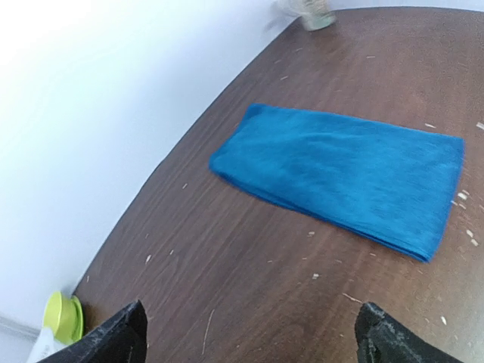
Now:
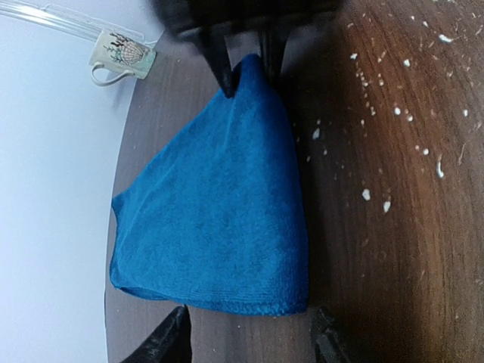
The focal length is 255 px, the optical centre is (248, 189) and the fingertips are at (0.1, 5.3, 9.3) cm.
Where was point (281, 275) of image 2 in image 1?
[434, 242]
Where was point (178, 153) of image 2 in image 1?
[371, 133]
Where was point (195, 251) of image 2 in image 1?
[366, 199]
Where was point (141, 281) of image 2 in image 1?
[275, 186]
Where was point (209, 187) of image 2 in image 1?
[395, 174]
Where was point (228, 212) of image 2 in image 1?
[406, 196]
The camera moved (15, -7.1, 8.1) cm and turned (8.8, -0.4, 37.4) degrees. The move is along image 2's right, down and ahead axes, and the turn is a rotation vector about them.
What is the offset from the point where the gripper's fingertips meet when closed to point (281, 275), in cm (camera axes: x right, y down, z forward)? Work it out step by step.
Match in image 1: (434, 242)
Lens distortion: too large to triangulate
Depth by eye ≈ 9.8 cm
Right of the camera ≈ 1.3 cm
Down from the camera ≈ 3.5 cm
From the fingertips = (right, down, depth) - fingertips = (1.3, 3.5, 9.8) - (0.1, 5.3, 9.3) = (1.2, -1.8, 0.5) cm
Would the fingertips close on that exact spot? maybe
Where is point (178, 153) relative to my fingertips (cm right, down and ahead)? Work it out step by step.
Match in image 1: (371, 133)
Lens distortion: large, but it mostly cancels out here
Corrected for the turn = (371, 133) rotated by (-8.8, 0.4, -37.4) degrees = (323, 110)
Disparity in x = 323 - 178 = 145 px
Pixels from centre = 323 - 248 = 75 px
Depth = (focal length * move right - pixels from centre * move ahead) / disparity = (255 * 15 - 75 * 8.1) / 145 = (3825 - 607.5) / 145 = 3217.5 / 145 = 22.2 cm
Right of the camera ≈ -6.3 cm
Down from the camera ≈ -3.2 cm
From the fingertips = (right, down, depth) - fingertips = (-6.3, -3.2, 22.2) - (0.1, 5.3, 9.3) = (-6.4, -8.5, 12.9) cm
Would the fingertips close on that exact spot? no
